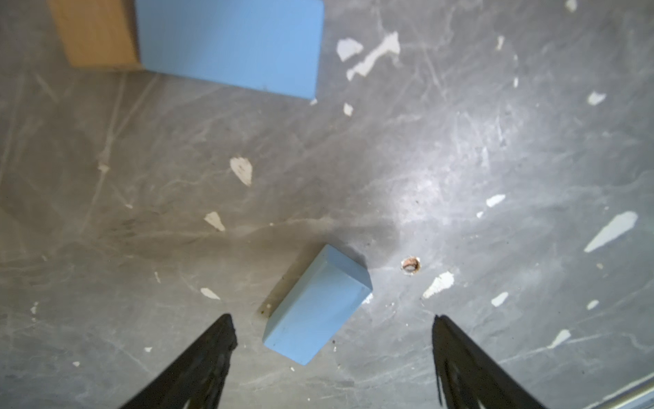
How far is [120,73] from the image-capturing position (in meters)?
0.093

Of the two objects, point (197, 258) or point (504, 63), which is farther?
point (197, 258)

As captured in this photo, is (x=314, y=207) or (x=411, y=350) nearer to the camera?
(x=314, y=207)

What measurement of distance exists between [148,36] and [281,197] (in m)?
0.071

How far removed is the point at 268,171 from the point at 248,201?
17 mm

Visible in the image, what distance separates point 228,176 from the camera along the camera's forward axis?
108mm

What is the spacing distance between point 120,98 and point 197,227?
0.060 metres

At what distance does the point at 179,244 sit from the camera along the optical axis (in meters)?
0.120

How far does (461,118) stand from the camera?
99 mm

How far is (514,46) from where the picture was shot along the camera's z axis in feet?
0.294

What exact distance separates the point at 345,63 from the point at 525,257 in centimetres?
13.2

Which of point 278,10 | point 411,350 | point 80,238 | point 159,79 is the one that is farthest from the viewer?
point 411,350

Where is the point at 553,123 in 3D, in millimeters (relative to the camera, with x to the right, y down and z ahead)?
(100, -33, 100)

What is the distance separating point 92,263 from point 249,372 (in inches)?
4.28

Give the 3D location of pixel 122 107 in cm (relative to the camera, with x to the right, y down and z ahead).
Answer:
(-8.7, -3.8, 9.7)

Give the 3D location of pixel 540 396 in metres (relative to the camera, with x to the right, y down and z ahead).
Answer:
(0.153, 0.129, 0.167)

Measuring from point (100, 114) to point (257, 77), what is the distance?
74mm

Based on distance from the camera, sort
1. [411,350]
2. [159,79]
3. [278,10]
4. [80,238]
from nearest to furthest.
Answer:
[278,10] → [159,79] → [80,238] → [411,350]

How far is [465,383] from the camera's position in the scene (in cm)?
7.4

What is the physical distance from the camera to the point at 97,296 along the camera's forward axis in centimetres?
13.2

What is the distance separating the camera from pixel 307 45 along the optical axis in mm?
76

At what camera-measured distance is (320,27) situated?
7.5 centimetres

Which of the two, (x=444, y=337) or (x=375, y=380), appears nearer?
(x=444, y=337)
